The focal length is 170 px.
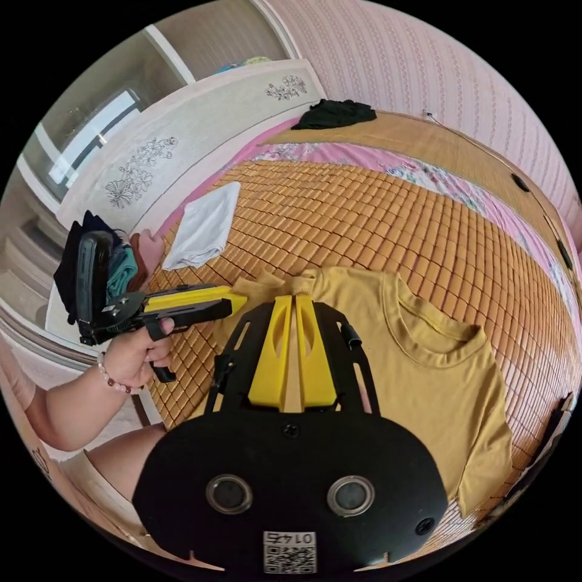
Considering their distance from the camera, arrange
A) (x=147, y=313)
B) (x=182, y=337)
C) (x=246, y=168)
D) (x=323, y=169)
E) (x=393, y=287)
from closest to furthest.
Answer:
(x=147, y=313)
(x=393, y=287)
(x=182, y=337)
(x=323, y=169)
(x=246, y=168)

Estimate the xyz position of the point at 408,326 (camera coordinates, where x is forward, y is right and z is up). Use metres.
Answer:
(0.204, 0.163, -0.041)

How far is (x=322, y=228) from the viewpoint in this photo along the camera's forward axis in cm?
31.5

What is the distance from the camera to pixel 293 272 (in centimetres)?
29.3

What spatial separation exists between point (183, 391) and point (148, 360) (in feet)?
0.462

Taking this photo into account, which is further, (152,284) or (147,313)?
(152,284)

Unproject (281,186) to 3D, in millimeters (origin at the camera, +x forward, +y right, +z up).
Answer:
(420, -31, 311)

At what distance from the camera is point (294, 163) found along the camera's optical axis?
1.542 feet

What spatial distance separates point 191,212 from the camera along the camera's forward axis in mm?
489

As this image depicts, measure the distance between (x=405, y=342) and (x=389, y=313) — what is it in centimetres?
4.8

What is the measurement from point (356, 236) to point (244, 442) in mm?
321

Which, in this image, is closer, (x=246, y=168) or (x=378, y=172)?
(x=378, y=172)

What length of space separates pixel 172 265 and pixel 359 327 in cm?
48.4

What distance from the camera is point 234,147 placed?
2.293 ft

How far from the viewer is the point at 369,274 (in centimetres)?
24.7

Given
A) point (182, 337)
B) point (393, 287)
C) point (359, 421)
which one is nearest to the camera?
point (359, 421)

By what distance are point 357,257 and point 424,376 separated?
0.211 metres

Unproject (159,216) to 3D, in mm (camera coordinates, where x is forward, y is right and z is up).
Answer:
(643, -668, 406)

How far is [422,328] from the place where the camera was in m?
0.196

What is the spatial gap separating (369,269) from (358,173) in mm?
307

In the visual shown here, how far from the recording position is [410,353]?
0.191 m

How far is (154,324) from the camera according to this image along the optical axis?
146mm

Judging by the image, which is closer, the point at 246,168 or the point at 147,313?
the point at 147,313
